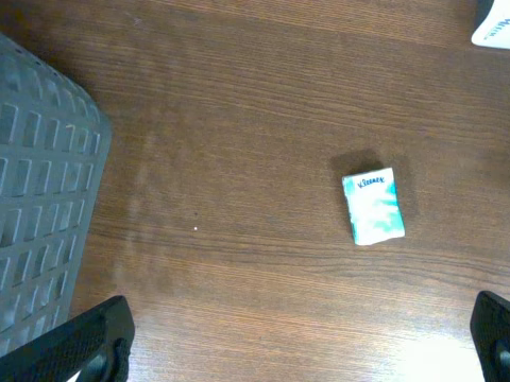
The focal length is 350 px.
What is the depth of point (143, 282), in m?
0.387
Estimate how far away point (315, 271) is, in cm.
39.1
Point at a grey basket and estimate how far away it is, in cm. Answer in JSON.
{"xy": [35, 122], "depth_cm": 24.5}
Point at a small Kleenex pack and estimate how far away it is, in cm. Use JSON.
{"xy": [371, 186], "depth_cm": 36.1}
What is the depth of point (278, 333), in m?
0.391
